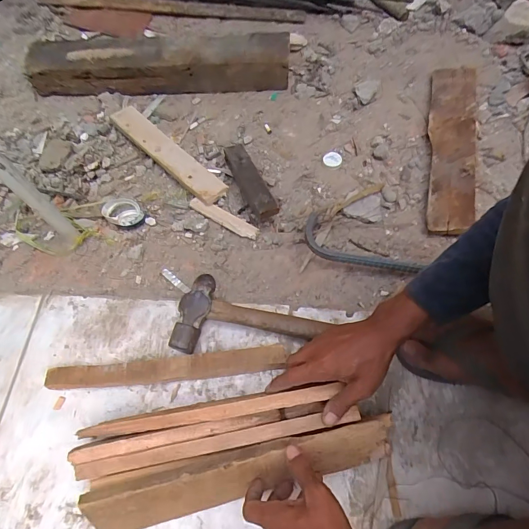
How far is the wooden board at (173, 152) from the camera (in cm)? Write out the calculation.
Edge pixels: (115, 112), (219, 199)
Physical size ≈ 29.5 cm
Size in the image = √((219 - 115)² + (199 - 112)²) = 136 px
Focal length ≈ 360 px
Depth = focal length × physical size / size in the image = 360 × 29.5 / 136 = 78.1 cm
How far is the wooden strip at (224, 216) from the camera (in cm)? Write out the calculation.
Edge pixels: (190, 201), (257, 236)
Physical size ≈ 14.7 cm
Size in the image = √((257 - 190)² + (236 - 201)²) = 76 px
Depth = focal length × physical size / size in the image = 360 × 14.7 / 76 = 69.6 cm
